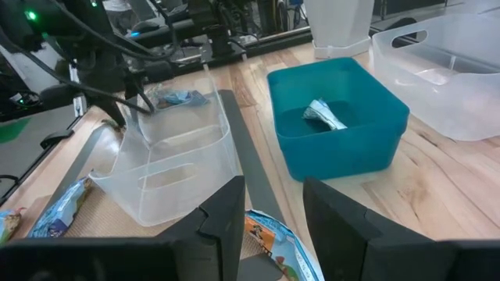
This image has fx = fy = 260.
to point at the rectangular plastic container at [438, 71] how must the gripper move in left right and up down
Roughly is fine.
28 centimeters to the right / 2 centimeters up

Give the straight-line distance between the teal bin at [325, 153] and the tool tip. Roughly is fine.
Approx. 15 centimeters

how far forward along the tool axis is the rectangular plastic container at [438, 71] relative to the finger tips
Roughly is fine.
Approx. 32 centimeters

